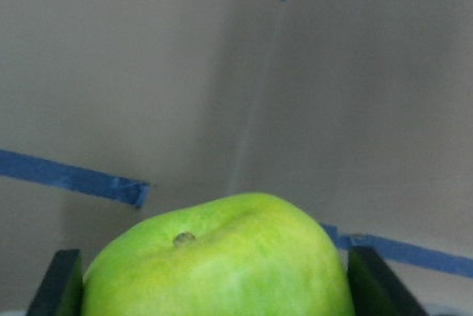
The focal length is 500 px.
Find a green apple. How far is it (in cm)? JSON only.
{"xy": [242, 267], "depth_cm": 12.4}
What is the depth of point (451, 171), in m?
0.251
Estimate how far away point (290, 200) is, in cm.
22.9
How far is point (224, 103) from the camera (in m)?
0.219
